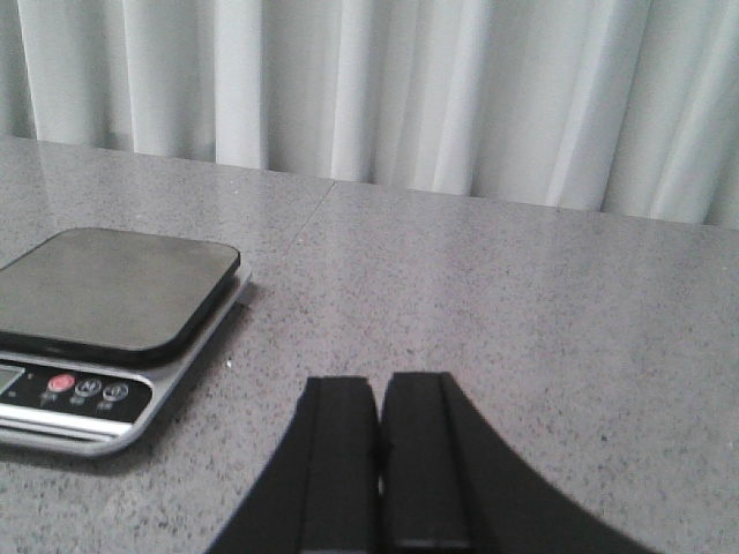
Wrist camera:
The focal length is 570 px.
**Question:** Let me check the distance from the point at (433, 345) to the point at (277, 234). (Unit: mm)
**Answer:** Around 213 mm.

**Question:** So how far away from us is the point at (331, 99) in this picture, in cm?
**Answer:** Depth: 70.0 cm.

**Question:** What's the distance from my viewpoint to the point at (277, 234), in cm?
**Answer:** Roughly 54.1 cm from the viewpoint.

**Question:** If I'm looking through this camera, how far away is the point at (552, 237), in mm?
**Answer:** Looks like 604 mm.

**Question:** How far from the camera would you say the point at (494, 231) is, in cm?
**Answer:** 60.2 cm, roughly.

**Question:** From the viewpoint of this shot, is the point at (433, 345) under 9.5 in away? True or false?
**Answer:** False.

